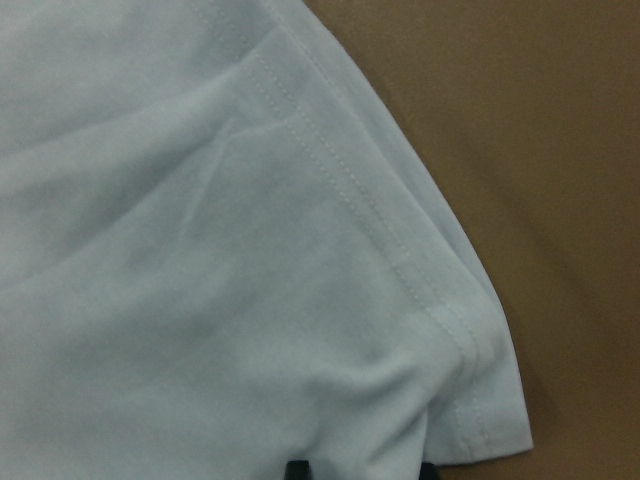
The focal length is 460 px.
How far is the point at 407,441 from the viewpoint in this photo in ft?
0.49

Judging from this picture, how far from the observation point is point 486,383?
0.15m

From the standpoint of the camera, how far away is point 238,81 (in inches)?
6.53

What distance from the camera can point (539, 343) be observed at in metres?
0.15

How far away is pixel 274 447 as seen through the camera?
0.498 ft

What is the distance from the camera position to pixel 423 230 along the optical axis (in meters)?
0.16

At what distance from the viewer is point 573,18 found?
0.16 m

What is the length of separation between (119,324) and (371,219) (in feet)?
0.30

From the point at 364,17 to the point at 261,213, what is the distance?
0.08 metres

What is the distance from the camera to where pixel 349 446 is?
148 mm

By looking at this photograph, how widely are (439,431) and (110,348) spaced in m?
0.11

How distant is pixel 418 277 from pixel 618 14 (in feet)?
0.38

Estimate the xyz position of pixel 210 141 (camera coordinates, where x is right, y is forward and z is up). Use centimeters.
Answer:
(-3.9, 16.3, 3.4)

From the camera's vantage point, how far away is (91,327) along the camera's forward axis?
0.516 feet

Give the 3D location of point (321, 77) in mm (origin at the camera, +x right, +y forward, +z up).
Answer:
(0, 165, 57)

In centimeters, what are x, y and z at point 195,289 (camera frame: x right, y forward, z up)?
(-4.3, 15.8, -1.7)

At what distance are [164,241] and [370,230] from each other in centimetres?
7.2

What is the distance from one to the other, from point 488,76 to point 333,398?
122mm
